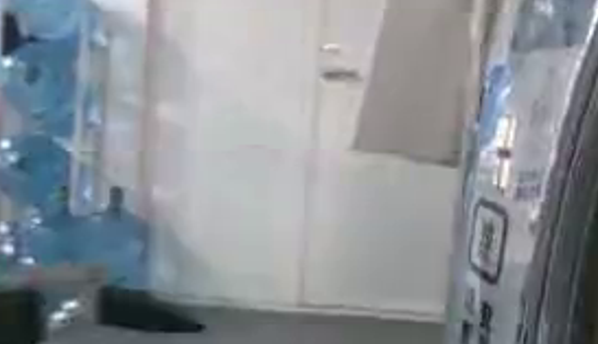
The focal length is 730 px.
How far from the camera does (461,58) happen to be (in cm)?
96.4

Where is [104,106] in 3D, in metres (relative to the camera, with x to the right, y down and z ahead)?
(-0.891, -0.292, 3.462)

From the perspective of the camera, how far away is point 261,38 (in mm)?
3399

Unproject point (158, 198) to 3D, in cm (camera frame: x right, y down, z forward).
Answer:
(-63.0, 12.7, 335.8)

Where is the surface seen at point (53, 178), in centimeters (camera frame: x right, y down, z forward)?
(-107.5, 3.8, 328.9)

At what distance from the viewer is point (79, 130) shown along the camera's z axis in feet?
11.11

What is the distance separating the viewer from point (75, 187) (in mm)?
3323

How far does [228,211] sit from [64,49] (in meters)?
1.02

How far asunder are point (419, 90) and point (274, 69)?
7.983 feet

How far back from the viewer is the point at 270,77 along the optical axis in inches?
132.85

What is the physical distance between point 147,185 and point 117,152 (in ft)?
0.70

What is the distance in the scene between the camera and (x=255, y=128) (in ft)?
11.00

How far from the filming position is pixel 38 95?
334.6 cm

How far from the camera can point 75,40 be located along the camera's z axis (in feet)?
11.07

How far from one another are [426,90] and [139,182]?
2568 millimetres

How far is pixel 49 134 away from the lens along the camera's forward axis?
3.33 metres
